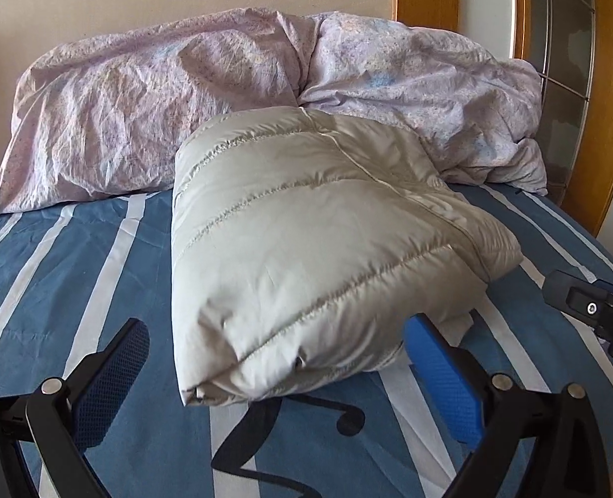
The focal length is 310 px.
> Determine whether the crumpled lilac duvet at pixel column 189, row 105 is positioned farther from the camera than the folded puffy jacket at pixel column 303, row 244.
yes
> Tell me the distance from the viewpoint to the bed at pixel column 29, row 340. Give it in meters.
0.195 m
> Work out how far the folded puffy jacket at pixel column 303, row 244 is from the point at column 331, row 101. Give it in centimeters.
38.3 cm
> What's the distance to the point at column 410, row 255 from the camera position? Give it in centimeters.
17.7 cm
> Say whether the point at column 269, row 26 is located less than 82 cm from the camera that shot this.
yes
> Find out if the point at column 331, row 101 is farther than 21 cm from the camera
yes
